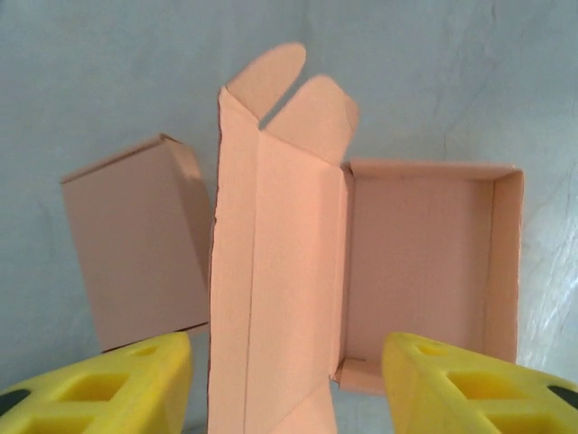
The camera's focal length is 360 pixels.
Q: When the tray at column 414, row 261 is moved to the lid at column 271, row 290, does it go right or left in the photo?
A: Left.
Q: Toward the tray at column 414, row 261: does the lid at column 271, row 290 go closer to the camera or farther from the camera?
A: Farther.
